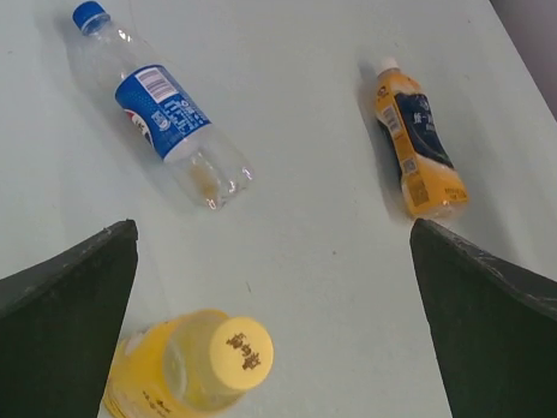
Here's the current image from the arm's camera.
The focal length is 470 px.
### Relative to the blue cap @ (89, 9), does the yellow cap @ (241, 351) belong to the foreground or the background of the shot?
the foreground

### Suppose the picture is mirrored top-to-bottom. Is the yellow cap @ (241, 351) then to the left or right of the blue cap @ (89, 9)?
right

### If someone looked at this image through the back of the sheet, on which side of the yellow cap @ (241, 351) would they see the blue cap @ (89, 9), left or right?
right

